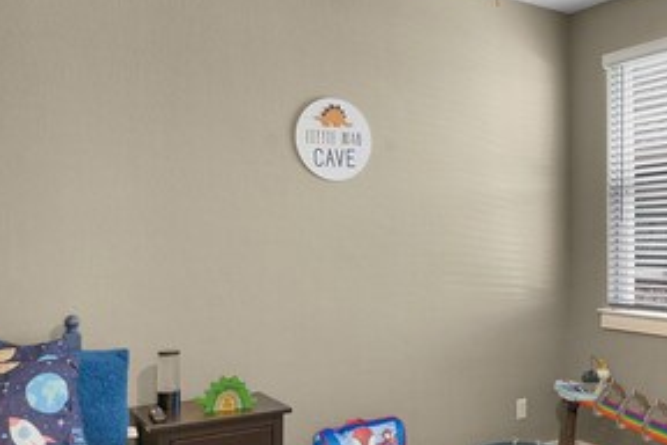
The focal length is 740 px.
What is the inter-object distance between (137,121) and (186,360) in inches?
39.9

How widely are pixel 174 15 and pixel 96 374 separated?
59.2 inches

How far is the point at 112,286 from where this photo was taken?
3196mm

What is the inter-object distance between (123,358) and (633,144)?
9.11 feet

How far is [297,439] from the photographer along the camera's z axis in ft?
11.6

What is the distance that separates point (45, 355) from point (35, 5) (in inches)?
52.9

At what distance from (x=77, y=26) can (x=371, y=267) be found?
5.32ft

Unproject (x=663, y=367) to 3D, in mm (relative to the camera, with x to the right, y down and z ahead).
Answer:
(1732, 765, 3613)

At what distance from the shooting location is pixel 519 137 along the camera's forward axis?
4144 millimetres

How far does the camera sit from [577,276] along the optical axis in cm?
423

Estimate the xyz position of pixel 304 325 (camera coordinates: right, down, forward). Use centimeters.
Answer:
(-12, 49, 355)

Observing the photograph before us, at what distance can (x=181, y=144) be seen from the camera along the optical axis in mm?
3330

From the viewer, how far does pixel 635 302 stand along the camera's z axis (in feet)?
12.7

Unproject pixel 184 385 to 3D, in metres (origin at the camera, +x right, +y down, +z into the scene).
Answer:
(-0.60, 0.70, 3.30)

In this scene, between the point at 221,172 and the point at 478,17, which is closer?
the point at 221,172

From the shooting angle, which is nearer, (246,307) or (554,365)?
(246,307)

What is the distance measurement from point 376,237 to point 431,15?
1.21 metres

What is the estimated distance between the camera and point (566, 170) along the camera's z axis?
4.29 m

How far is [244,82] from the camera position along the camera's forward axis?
3.45 metres

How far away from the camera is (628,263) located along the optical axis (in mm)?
3935

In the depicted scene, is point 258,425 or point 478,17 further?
point 478,17
